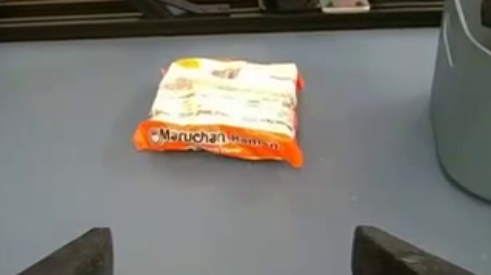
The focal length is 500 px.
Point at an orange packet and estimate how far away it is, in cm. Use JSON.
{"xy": [220, 114], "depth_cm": 38.6}
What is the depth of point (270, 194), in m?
0.371
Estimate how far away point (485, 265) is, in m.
0.317
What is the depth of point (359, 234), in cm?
10.6
